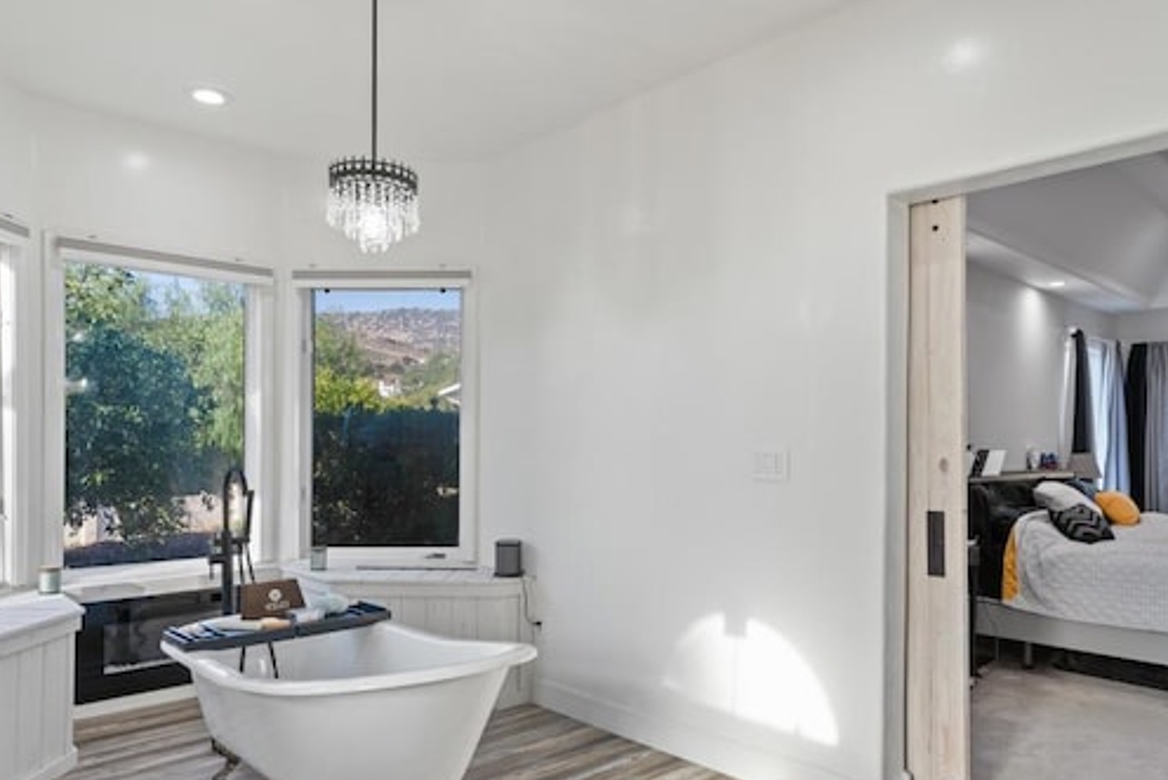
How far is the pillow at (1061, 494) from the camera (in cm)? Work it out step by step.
Endpoints: (1033, 498), (1093, 501)
Physical size ≈ 39.0 cm
Apparent size = √((1093 − 1033)² + (501 − 498)²) = 60 px
Focal length ≈ 840 px
Distance = focal length × physical size / apparent size = 840 × 39.0 / 60 = 546.0 cm
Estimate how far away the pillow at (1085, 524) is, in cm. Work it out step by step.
Endpoints: (1047, 511), (1114, 538)
Physical size ≈ 43.2 cm
Apparent size = √((1114 − 1047)² + (538 − 511)²) = 72 px
Distance = focal length × physical size / apparent size = 840 × 43.2 / 72 = 504.0 cm
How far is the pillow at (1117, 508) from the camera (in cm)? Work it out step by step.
Endpoints: (1098, 507), (1139, 507)
Physical size ≈ 27.0 cm
Apparent size = 1139 − 1098 = 41 px
Distance = focal length × physical size / apparent size = 840 × 27.0 / 41 = 553.2 cm
